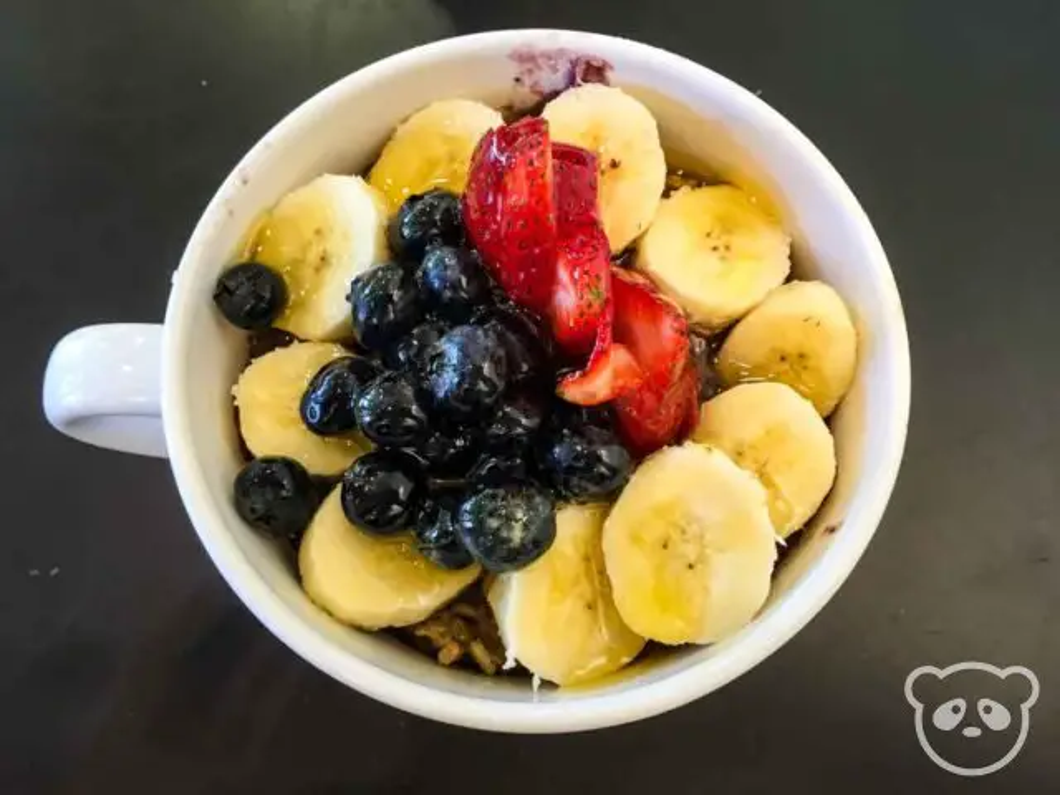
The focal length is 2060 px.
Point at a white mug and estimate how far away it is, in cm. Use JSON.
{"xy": [343, 136], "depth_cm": 36.5}
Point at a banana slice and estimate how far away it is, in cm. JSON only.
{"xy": [689, 547], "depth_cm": 34.2}
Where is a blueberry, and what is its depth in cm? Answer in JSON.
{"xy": [507, 525], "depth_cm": 31.9}
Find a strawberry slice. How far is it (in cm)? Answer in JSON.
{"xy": [515, 211], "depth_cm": 33.2}
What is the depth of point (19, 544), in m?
0.419
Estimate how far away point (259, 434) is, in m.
0.355
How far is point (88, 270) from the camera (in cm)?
43.9
